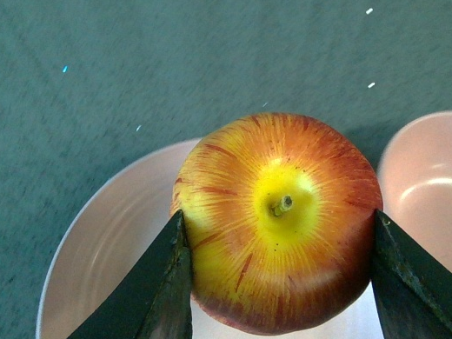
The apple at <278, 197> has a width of 5.4 centimetres.
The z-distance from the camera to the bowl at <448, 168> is 25.4 centimetres.
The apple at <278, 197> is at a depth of 9.7 centimetres.
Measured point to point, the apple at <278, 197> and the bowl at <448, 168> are 21.2 centimetres apart.
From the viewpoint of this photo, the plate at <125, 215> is 23.0 centimetres away.
